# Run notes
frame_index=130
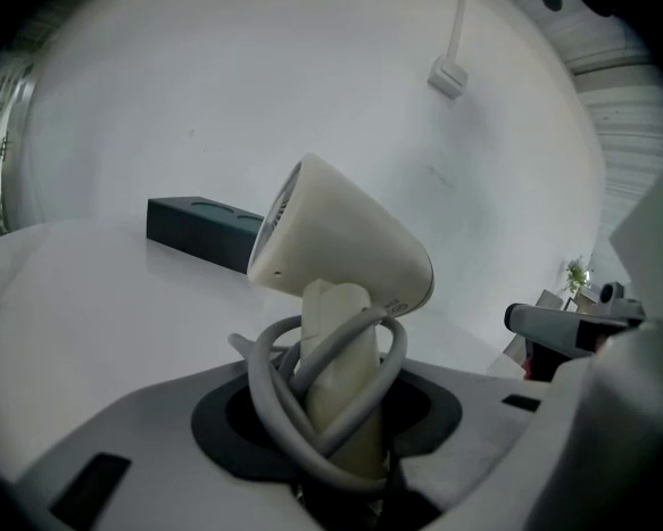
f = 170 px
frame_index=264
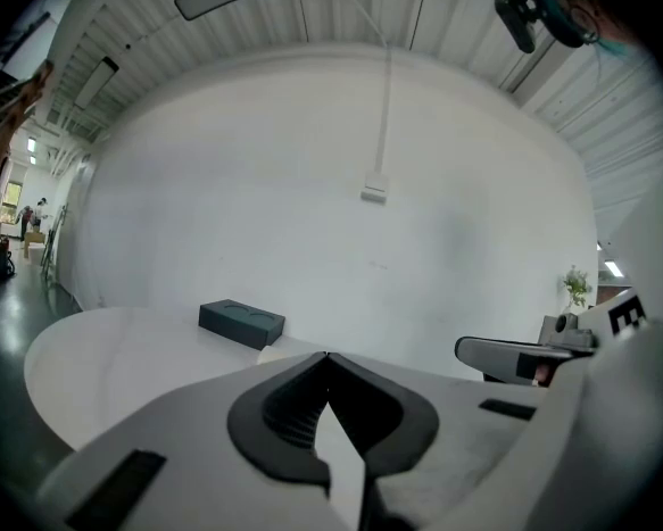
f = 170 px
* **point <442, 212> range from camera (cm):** 56.6
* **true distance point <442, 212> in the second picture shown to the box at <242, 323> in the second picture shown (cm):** 76.3
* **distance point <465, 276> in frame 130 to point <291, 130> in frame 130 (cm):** 59.9
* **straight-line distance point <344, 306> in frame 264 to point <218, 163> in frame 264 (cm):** 80.8
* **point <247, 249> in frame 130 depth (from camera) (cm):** 22.4
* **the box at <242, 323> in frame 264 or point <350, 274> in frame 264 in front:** box at <242, 323> in frame 264
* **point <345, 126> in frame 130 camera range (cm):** 29.9
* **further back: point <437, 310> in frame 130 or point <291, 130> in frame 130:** point <437, 310> in frame 130
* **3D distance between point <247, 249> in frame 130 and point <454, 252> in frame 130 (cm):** 49.5
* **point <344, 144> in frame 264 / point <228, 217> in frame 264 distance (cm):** 53.5
